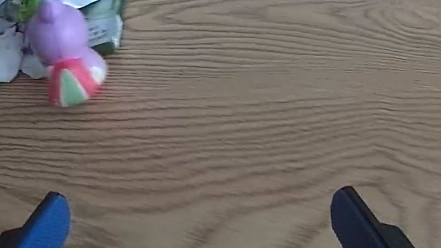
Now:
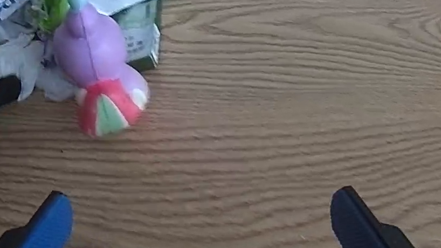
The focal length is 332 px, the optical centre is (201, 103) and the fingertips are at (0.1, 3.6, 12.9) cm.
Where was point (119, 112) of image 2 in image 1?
[80, 86]
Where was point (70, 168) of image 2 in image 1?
[41, 136]
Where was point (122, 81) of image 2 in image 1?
[83, 60]
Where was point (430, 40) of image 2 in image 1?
[373, 27]
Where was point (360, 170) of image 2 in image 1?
[288, 136]
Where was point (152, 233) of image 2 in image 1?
[104, 187]
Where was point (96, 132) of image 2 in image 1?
[61, 102]
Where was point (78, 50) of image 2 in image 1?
[47, 34]
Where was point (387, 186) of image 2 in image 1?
[314, 150]
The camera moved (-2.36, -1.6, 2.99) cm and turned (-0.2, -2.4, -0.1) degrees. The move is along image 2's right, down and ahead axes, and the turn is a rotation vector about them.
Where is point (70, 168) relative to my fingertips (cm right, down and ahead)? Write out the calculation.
Same point in image 1: (41, 136)
Lens distortion: large, but it mostly cancels out here
Without the rotation = (41, 136) rotated by (0.2, 2.4, 0.1) degrees = (58, 134)
Parallax in y = 134 - 168 = -34 px
Pixels from centre = 134 - 103 = 31 px
Depth = (focal length * move down - pixels from centre * move ahead) / parallax = (332 * (-1.6) - 31 * 2.99) / (-34) = (-531.2 - 92.69) / (-34) = -623.89 / (-34) = 18.3 cm
Right of the camera ≈ -7.8 cm
Down from the camera ≈ 3.9 cm
From the fingertips = (right, down, depth) - fingertips = (-7.8, 3.9, 18.3) - (0.1, 3.6, 12.9) = (-7.9, 0.3, 5.4) cm
Between the fingers? no
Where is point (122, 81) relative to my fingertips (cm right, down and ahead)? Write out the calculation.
Same point in image 1: (83, 60)
Lens distortion: too large to triangulate
Depth ≈ 16.5 cm
Right of the camera ≈ -4.1 cm
Down from the camera ≈ -1.1 cm
From the fingertips = (right, down, depth) - fingertips = (-4.1, -1.1, 16.5) - (0.1, 3.6, 12.9) = (-4.2, -4.7, 3.6) cm
Between the fingers? no
